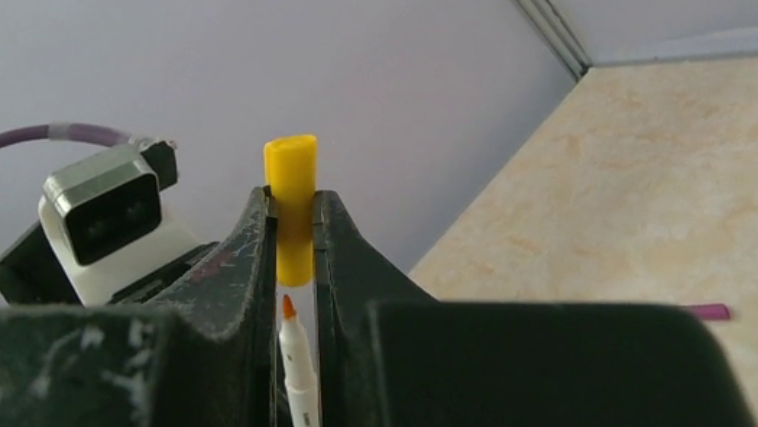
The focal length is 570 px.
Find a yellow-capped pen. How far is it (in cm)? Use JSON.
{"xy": [291, 157], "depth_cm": 14.1}
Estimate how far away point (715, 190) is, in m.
0.548
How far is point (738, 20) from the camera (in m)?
0.681
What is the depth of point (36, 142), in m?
0.733
